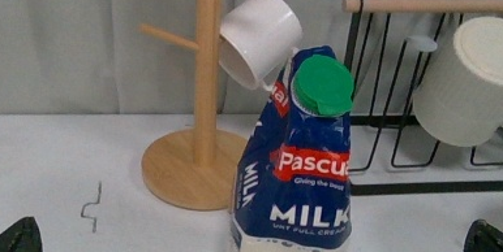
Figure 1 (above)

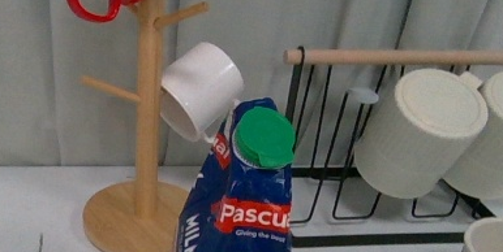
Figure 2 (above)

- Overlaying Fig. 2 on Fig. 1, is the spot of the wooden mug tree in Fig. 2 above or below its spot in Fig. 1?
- Below
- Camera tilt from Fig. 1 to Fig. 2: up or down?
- Up
